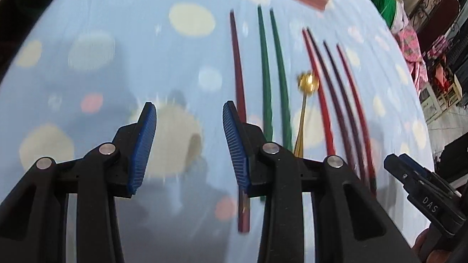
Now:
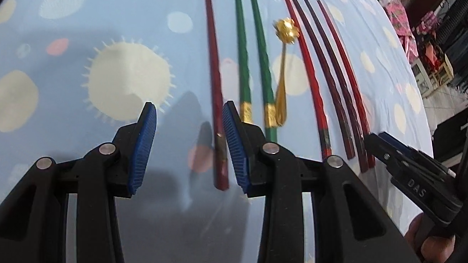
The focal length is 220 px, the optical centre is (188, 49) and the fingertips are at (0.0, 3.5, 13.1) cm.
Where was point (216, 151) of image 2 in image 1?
[238, 202]
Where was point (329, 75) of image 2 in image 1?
[343, 123]
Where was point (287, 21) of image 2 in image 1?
[308, 72]
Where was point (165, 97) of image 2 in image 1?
[196, 157]
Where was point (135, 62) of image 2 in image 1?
[169, 122]
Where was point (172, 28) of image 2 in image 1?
[202, 85]
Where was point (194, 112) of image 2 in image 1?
[221, 171]
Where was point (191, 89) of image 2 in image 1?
[220, 149]
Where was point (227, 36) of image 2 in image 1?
[253, 91]
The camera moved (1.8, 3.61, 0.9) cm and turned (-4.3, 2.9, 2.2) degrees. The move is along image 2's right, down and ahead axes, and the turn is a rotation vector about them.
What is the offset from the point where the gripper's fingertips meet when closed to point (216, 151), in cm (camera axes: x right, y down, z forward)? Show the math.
Same point in image 1: (238, 202)
Lens distortion: too large to triangulate
Depth: about 13.8 cm
Right of the camera: about 1.9 cm
Down from the camera: about 7.0 cm
From the fingertips = (right, down, depth) - fingertips = (1.9, 7.0, 13.8) - (0.0, 3.5, 13.1) = (1.9, 3.5, 0.7) cm
If I closed now, would that point be between the fingertips? no
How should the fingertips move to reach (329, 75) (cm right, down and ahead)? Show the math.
Same point in image 1: (343, 123)
Lens distortion: too large to triangulate
Depth: about 20.0 cm
Right of the camera: about 15.1 cm
Down from the camera: about 2.8 cm
From the fingertips = (right, down, depth) - fingertips = (15.1, 2.8, 20.0) - (0.0, 3.5, 13.1) = (15.1, -0.7, 6.9) cm
If I closed now, would that point be between the fingertips? no
